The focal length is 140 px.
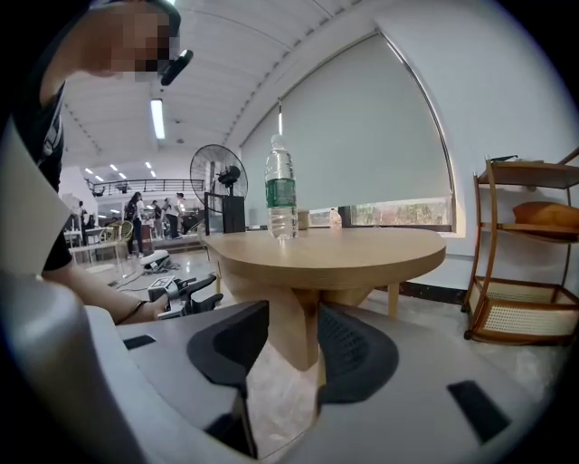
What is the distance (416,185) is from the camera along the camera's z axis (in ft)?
2.59

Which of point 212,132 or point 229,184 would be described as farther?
point 212,132

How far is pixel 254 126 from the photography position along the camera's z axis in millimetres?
2610

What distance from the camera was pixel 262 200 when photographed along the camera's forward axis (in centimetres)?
253.8

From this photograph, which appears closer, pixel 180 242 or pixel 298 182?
pixel 298 182

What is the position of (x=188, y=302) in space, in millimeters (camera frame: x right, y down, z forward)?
(-255, 175, 264)

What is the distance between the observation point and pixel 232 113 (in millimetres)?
2433

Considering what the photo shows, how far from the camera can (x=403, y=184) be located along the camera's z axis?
86.0 centimetres

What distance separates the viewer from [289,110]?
176.3 cm

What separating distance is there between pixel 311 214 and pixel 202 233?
3.34 m

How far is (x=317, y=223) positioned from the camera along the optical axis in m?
1.67

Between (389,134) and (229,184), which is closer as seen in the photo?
(389,134)

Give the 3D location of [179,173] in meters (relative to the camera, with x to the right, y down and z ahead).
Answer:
(-4.131, -2.061, 3.932)

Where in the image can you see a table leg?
[295, 334]

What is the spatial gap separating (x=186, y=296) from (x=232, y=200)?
237.6 centimetres

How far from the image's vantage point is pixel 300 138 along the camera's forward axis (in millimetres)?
1635

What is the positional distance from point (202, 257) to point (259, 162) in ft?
7.19

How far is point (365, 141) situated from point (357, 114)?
325mm
